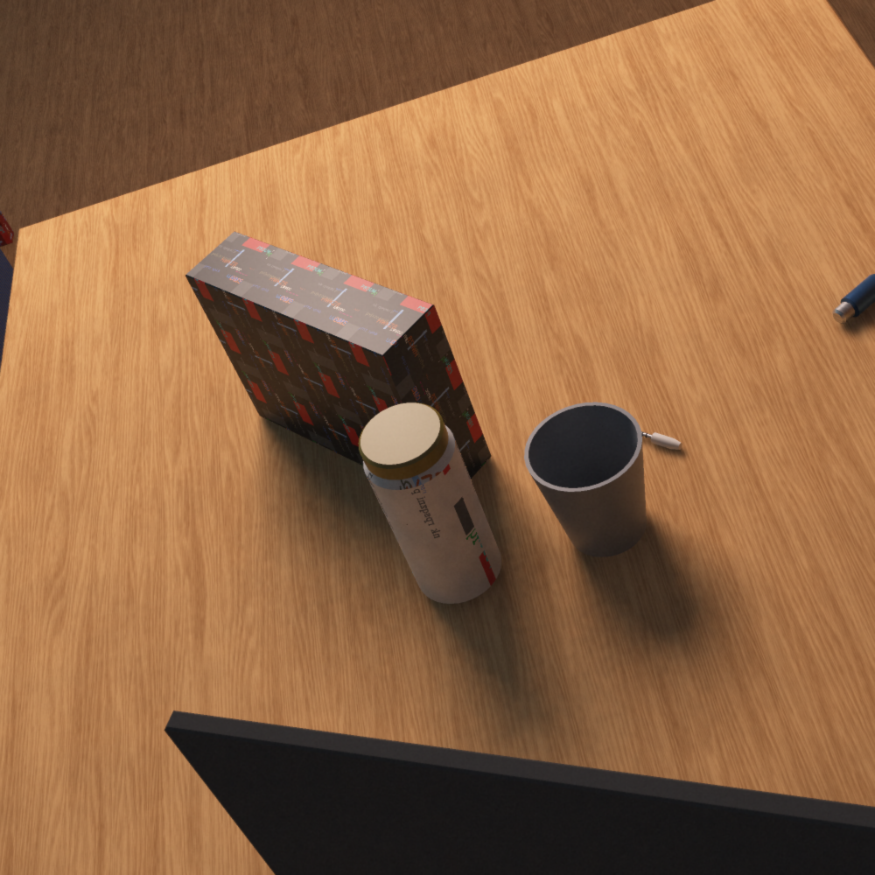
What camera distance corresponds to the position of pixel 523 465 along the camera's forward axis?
110.0cm

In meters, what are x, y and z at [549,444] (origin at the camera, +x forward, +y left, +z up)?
(1.010, -0.078, -0.005)

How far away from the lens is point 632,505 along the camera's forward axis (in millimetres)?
982

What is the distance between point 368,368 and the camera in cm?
101.1

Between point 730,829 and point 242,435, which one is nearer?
point 730,829

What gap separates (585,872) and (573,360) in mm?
716

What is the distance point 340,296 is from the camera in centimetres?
104.0

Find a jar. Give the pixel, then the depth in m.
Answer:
(430, 502), 0.944 m

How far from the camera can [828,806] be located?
411 mm

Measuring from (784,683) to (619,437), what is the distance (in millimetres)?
206

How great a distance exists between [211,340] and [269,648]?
37.3 centimetres

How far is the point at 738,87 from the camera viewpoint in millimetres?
1354

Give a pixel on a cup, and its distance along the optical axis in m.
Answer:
(588, 460), 1.031 m

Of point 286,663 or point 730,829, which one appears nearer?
point 730,829

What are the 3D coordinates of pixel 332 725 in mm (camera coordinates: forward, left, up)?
(984, 72, -198)

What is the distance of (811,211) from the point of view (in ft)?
3.96

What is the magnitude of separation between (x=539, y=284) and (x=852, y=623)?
44.2 centimetres

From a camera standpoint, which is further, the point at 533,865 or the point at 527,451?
the point at 527,451

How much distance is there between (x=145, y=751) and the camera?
1.01m
